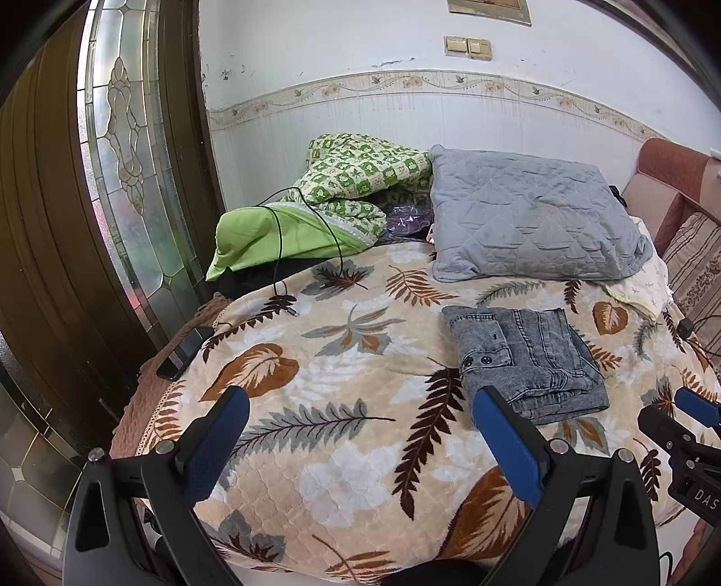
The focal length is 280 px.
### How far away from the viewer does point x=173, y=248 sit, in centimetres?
83.2 centimetres

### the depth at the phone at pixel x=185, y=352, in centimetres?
46.0 centimetres

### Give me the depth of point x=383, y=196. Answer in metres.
0.814 metres

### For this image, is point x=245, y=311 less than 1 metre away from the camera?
yes

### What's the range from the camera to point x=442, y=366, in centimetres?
40.1 centimetres

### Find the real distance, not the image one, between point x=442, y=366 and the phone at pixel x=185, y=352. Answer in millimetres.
469 millimetres

